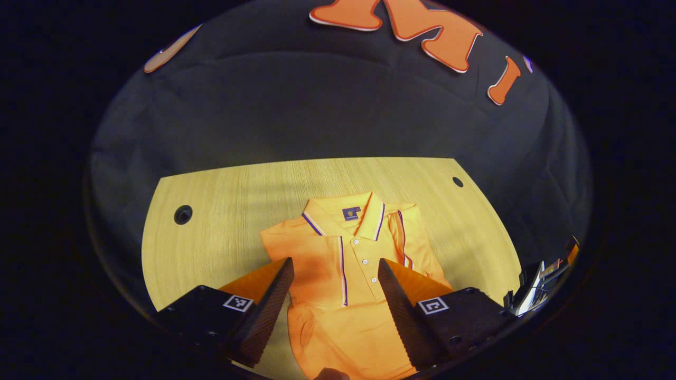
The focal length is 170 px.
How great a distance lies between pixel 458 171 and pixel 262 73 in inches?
28.35

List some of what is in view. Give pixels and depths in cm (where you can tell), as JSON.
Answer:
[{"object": "wooden table", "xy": [222, 211], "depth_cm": 28.7}, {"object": "orange polo shirt", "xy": [338, 327]}]

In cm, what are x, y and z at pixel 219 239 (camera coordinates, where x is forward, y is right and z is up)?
(24.6, -21.4, -9.6)

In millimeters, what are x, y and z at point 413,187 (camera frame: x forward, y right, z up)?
(421, 207, 18)

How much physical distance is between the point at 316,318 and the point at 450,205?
17.71 inches

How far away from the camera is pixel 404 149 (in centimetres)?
49.3

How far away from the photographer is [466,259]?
28.5cm

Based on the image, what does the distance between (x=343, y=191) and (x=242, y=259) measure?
25.8 cm

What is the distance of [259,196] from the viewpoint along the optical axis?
0.331 metres

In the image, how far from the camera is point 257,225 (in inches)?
11.24

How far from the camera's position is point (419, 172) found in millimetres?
474

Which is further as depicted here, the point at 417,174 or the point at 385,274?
the point at 417,174

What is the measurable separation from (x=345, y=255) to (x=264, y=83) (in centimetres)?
39.7

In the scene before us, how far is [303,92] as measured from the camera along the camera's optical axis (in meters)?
0.279

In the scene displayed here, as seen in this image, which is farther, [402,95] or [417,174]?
[417,174]

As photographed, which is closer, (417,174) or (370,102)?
(370,102)

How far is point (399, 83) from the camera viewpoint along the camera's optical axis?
284mm

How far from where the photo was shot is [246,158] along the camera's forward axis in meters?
0.399
